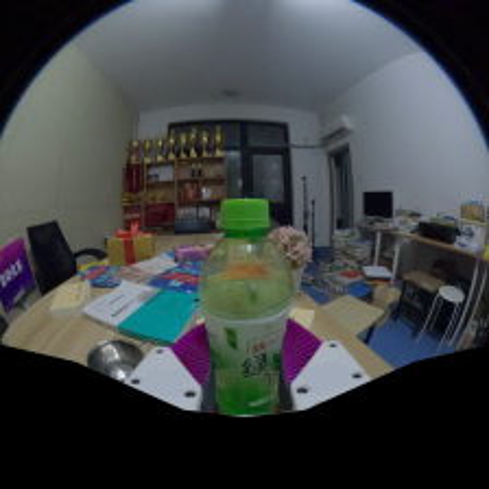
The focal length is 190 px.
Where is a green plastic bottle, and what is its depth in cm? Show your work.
Position in the image: (247, 282)
Edge pixels: (201, 306), (289, 306)
Span in the image = 289 − 201 = 88 px
Real span ≈ 4.6 cm
Depth = focal length × real span / span in the image = 190 × 4.6 / 88 = 9.9 cm
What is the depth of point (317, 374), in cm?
6.9
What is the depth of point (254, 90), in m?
2.462
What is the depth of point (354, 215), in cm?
273.7
